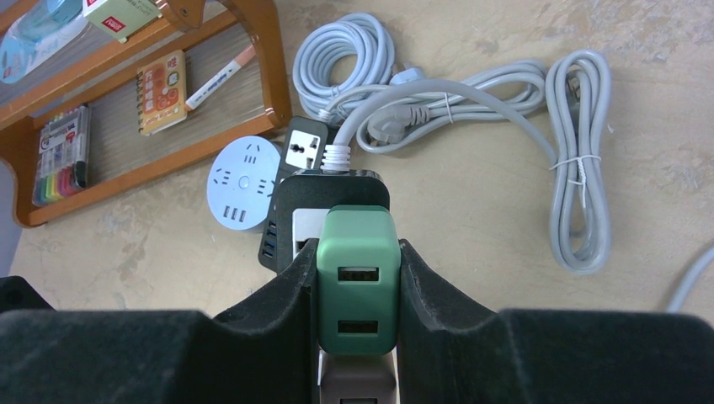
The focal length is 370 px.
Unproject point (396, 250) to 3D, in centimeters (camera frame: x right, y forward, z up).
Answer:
(1.0, 11.0, -1.3)

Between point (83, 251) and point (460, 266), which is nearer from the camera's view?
point (460, 266)

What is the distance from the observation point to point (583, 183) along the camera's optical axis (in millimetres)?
282

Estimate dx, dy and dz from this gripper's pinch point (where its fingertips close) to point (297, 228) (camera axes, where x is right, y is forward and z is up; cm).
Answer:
(-2.6, 0.4, 0.7)

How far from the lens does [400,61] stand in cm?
39.2

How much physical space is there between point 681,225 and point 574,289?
91mm

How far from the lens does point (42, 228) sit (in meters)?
0.59

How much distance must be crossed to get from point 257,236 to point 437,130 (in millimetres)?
236

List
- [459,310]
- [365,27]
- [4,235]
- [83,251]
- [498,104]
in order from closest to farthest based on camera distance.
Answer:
1. [459,310]
2. [498,104]
3. [365,27]
4. [83,251]
5. [4,235]

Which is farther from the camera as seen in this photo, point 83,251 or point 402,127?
point 83,251

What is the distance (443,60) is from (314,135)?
155 mm

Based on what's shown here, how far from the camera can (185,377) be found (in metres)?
0.04

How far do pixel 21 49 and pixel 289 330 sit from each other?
518 mm

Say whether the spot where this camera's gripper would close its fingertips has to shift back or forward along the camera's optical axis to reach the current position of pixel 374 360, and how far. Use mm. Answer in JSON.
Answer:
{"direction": "back", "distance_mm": 31}

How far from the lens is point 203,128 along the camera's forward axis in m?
0.47

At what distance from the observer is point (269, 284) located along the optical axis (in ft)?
0.31

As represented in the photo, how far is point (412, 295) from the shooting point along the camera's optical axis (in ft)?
0.29

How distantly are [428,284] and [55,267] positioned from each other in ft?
2.27

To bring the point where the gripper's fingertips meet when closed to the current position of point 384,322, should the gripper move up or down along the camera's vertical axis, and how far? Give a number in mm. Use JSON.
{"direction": "down", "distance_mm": 20}

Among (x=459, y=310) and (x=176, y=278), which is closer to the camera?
(x=459, y=310)

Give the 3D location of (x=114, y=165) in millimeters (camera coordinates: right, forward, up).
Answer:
(-373, 541, 64)

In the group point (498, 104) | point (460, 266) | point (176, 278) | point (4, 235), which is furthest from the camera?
point (4, 235)

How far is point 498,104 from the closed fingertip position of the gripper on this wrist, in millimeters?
205

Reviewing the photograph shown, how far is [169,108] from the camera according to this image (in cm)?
47.6

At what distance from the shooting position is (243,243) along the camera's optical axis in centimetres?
43.3

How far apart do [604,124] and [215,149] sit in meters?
0.40

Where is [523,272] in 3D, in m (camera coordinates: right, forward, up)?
(0.138, 0.315, -0.055)
